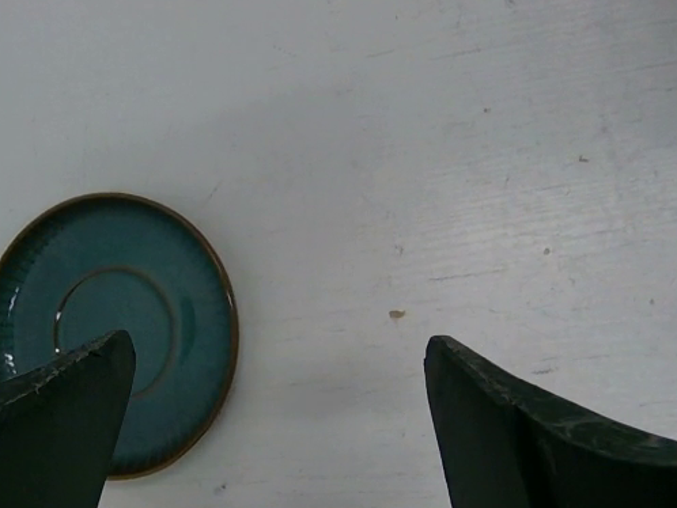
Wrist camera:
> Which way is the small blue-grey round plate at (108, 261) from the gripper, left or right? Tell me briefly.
Easy: left.
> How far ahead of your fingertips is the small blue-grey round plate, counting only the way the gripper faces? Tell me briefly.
Roughly 0.099 m.
